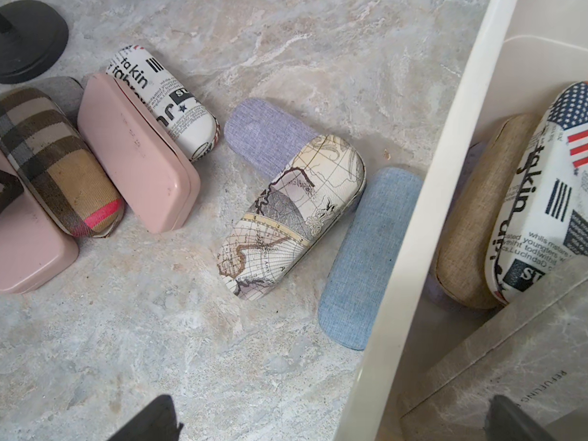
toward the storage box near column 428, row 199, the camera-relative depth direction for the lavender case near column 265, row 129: closer
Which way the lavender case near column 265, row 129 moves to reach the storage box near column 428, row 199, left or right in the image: right.
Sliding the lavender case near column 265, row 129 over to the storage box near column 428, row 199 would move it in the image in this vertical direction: down.
